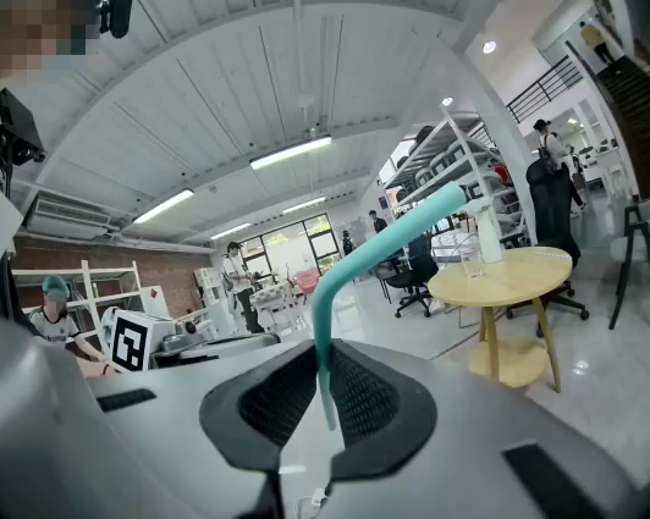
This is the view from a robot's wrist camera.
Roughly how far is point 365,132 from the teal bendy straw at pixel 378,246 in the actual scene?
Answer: approximately 3.37 metres
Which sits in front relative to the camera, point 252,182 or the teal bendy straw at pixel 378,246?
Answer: the teal bendy straw at pixel 378,246
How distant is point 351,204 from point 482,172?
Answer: approximately 3.74 metres
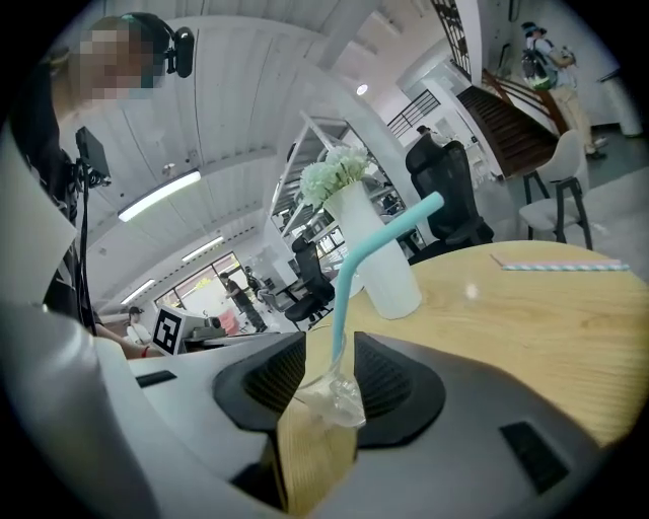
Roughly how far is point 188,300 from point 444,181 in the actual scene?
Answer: approximately 5.62 metres
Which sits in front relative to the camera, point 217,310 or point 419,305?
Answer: point 419,305
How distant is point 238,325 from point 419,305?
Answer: approximately 4.75 metres
